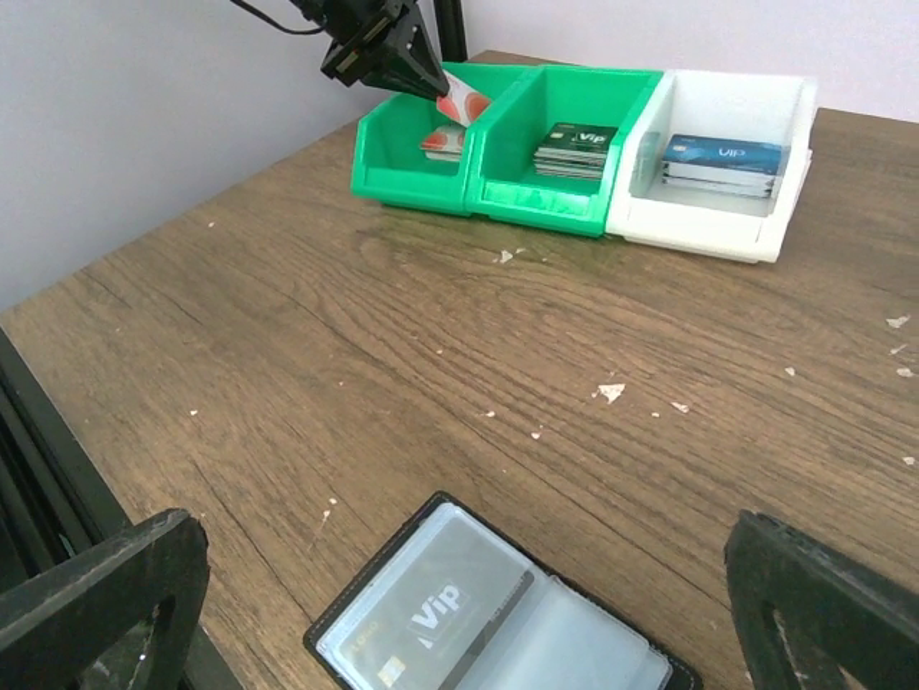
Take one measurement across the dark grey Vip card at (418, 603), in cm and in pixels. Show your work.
Physical span ≈ 6.1 cm
Edge pixels: (381, 572), (474, 650)
Span in pixels = √((474 − 381)² + (650 − 572)²) = 121 px
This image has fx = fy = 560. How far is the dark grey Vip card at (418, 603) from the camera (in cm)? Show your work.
Distance from the camera = focal length × physical span ÷ span in pixels = 560 × 6.1 ÷ 121 = 28.2 cm
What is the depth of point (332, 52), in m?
0.484
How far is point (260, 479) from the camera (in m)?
0.349
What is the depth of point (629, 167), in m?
0.416
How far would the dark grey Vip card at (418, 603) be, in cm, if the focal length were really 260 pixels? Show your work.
Distance from the camera = focal length × physical span ÷ span in pixels = 260 × 6.1 ÷ 121 = 13.1 cm
